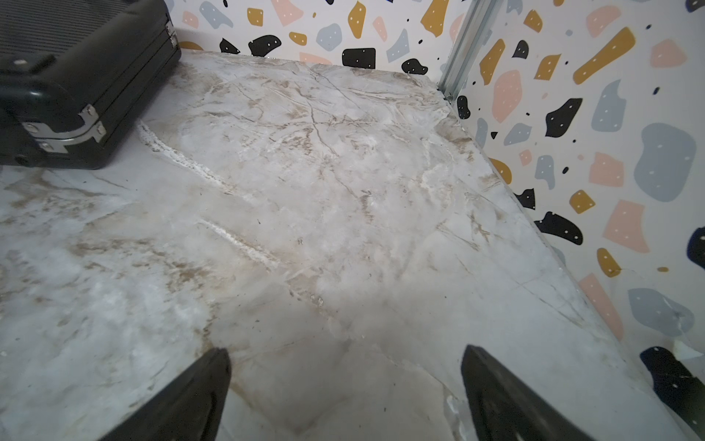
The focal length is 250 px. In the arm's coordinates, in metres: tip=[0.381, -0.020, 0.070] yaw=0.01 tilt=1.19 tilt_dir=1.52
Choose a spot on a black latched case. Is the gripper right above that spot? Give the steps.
Black latched case: pixel (89, 56)
Where the gripper would land: (334, 388)
Gap right in the picture ≈ -0.192 m
Gap up in the picture ≈ 0.172 m
Picture right, in the arm's axes = (cos(yaw), sin(yaw)) = (cos(0.01), sin(0.01)) = (1.000, 0.010)
Picture up, in the arm's axes = (-sin(yaw), cos(yaw)) = (-0.010, 1.000)
Move = gap right * picture right + gap up * picture up = -0.192 * (1.000, 0.010) + 0.172 * (-0.010, 1.000) = (-0.194, 0.170) m
Goal = tip + move = (0.381, -0.020) + (-0.194, 0.170) = (0.187, 0.150) m
Distance to move = sqrt((-0.194)^2 + 0.170^2) = 0.258 m
Lined up (within 0.02 m)? 0.258 >= 0.02, so no
